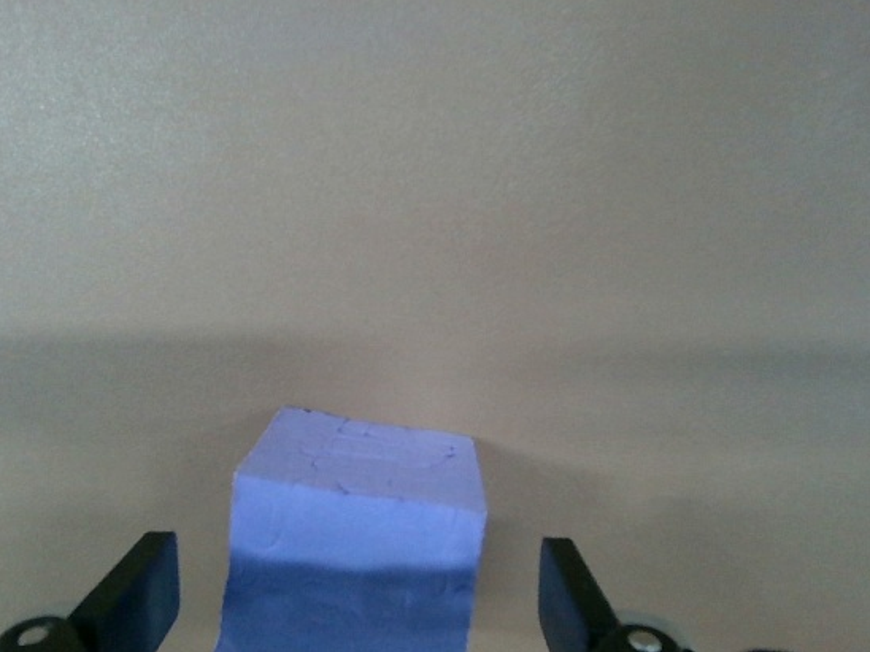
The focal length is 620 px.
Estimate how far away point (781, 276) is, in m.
0.186
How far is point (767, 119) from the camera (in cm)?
17.9
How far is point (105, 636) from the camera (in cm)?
11.5
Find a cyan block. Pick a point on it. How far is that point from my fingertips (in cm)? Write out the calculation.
Where the fingertips would meet: pixel (360, 567), depth: about 16.4 cm
Cyan block: pixel (359, 514), depth: about 13.8 cm
Ahead = object depth - fingertip depth = 13.8 - 16.4 = -2.6 cm
Right of the fingertips: about 0.2 cm
Down from the fingertips: about -2.2 cm
Total distance = sqrt(ahead^2 + right^2 + down^2) = sqrt((-2.6)^2 + 0.2^2 + (-2.2)^2) = 3.4 cm
